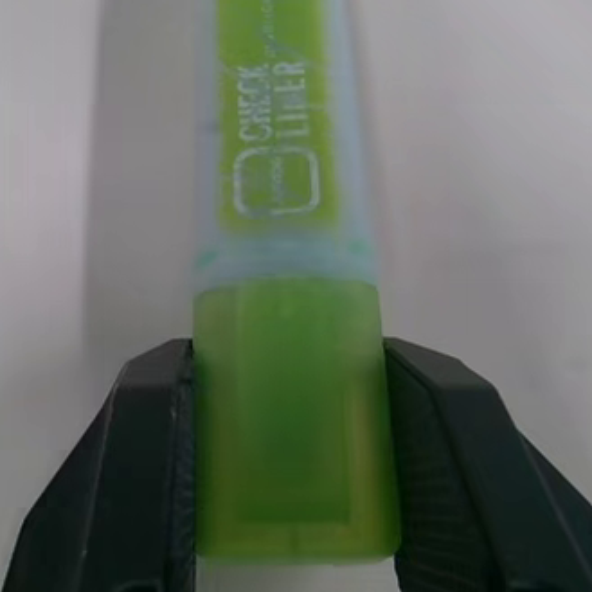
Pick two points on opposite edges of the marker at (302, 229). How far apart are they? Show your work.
Real size ~ 2.2 cm
Opposite edges: (198, 236), (369, 226)
Size in pixels = sqrt((369 - 198)**2 + (236 - 226)**2) = 171 px
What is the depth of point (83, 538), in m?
0.061
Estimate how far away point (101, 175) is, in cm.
12.3
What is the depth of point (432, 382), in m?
0.075
